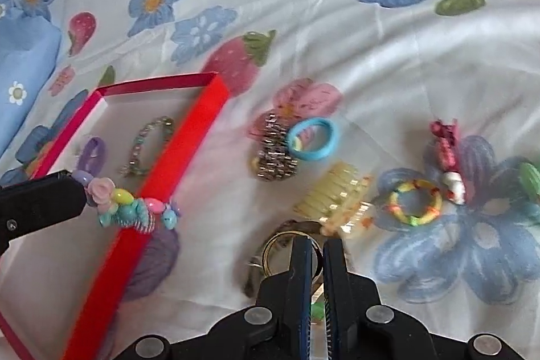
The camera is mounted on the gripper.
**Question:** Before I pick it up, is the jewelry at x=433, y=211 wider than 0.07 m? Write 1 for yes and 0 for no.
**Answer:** 0

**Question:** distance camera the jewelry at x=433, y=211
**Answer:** 18.1 cm

